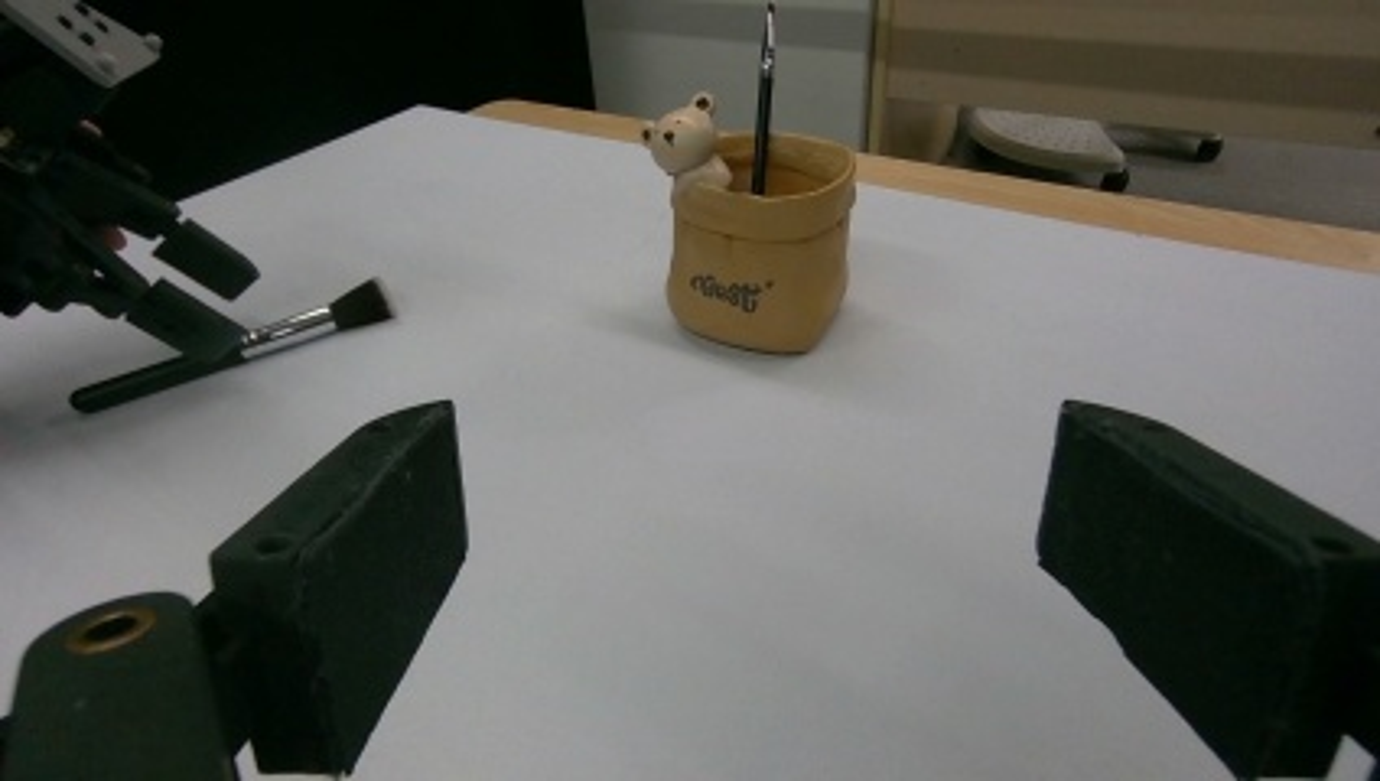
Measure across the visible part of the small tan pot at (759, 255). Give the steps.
Physical size: about 7.2 cm
Opposite edges: (675, 234), (844, 249)
Size in the image = sqrt((844 - 675)^2 + (249 - 234)^2) = 170 px
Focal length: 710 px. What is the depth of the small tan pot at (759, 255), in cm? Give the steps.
Depth = focal length * physical size / size in the image = 710 * 7.2 / 170 = 30.1 cm
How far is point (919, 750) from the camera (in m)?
0.18
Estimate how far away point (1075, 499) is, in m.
0.09
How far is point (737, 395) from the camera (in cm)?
30.0
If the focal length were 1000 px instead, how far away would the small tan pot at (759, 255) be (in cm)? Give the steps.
Depth = focal length * physical size / size in the image = 1000 * 7.2 / 170 = 42.4 cm
